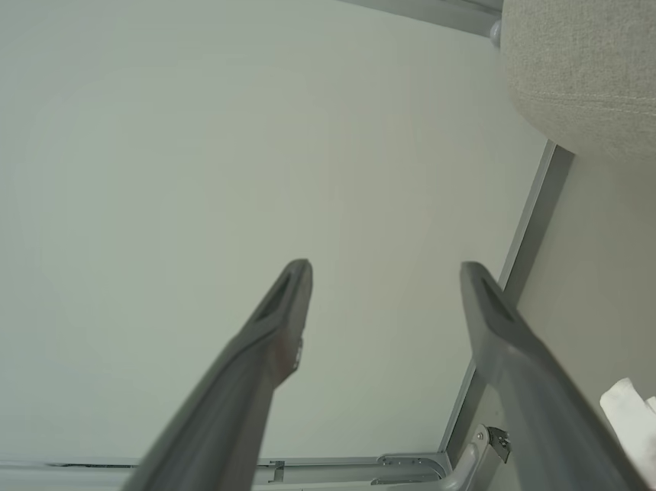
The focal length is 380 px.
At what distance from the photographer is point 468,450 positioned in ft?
2.417

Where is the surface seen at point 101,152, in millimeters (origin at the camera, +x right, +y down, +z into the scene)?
(-338, -140, 594)

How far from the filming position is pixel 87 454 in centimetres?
85.5

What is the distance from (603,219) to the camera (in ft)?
1.782

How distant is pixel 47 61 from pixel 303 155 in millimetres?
370

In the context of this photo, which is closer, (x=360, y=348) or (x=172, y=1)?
(x=172, y=1)

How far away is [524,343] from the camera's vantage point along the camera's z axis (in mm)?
76

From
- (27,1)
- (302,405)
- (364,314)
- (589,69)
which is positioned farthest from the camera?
(302,405)

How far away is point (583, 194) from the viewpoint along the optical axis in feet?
1.946

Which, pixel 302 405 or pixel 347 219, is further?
pixel 302 405

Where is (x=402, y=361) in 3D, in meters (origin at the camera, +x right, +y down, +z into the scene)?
(0.155, 0.242, 0.773)

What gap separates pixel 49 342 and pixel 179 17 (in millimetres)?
610

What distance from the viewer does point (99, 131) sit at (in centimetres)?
58.2

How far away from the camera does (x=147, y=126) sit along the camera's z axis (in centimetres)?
58.1

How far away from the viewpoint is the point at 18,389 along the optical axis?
0.774 metres

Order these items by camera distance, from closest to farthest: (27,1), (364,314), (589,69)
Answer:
1. (589,69)
2. (27,1)
3. (364,314)

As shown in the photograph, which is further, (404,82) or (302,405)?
(302,405)

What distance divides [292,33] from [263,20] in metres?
0.043

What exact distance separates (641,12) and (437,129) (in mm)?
433

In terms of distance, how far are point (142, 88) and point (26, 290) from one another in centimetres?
40.7

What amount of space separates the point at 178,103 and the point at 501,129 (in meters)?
0.497

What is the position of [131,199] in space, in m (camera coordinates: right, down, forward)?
(-0.307, -0.073, 0.625)

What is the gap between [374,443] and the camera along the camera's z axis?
875 millimetres
